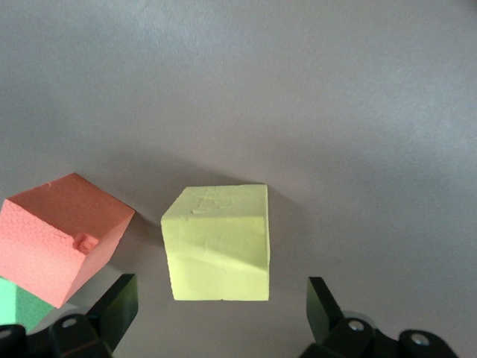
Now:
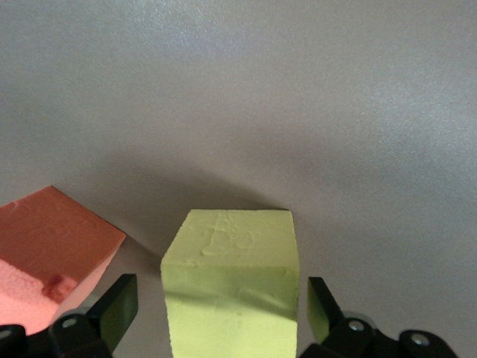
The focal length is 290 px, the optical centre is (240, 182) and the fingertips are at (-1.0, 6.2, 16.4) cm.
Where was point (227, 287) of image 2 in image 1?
[211, 235]
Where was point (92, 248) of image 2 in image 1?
[108, 218]
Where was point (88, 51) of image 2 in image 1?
[102, 64]
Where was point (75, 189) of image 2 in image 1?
[93, 175]
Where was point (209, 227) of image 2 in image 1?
[199, 197]
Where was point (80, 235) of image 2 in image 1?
[99, 209]
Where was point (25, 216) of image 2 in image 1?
[57, 193]
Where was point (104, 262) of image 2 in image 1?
[119, 230]
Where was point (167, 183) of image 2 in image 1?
[167, 168]
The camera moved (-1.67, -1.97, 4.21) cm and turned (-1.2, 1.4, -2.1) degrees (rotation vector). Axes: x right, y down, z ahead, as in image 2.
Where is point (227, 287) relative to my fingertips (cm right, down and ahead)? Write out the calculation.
Same point in image 1: (211, 235)
Lens distortion: small
Without the rotation = (211, 235) rotated by (1.2, -1.4, 2.1) degrees = (202, 228)
Disparity in y = 228 − 287 = -59 px
Pixels from centre = 228 − 182 = 46 px
Depth = (focal length × move down − pixels from centre × move ahead) / disparity = (290 × (-1.97) − 46 × 4.21) / (-59) = (-571.3 − 193.66) / (-59) = -764.96 / (-59) = 13.0 cm
Right of the camera = (x − centre x) × depth / focal length = (227 − 240) × 13.0 / 290 = -0.6 cm
Down from the camera = (y − centre y) × depth / focal length = (287 − 182) × 13.0 / 290 = 4.7 cm
From the fingertips = (right, down, depth) − fingertips = (-0.6, 4.7, 13.0) − (-1.0, 6.2, 16.4) = (0.4, -1.5, -3.4) cm
Between the fingers? maybe
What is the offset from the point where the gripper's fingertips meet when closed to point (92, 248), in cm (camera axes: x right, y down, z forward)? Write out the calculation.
Same point in image 1: (108, 218)
Lens distortion: small
Without the rotation = (108, 218) rotated by (1.2, -1.4, 2.1) degrees = (99, 207)
Disparity in y = 207 − 248 = -41 px
Pixels from centre = 207 − 182 = 25 px
Depth = (focal length × move down − pixels from centre × move ahead) / disparity = (290 × (-1.97) − 25 × 4.21) / (-41) = (-571.3 − 105.25) / (-41) = -676.55 / (-41) = 16.5 cm
Right of the camera ≈ -8.6 cm
Down from the camera ≈ 3.8 cm
From the fingertips = (right, down, depth) − fingertips = (-8.6, 3.8, 16.5) − (-1.0, 6.2, 16.4) = (-7.6, -2.4, 0.1) cm
Between the fingers? no
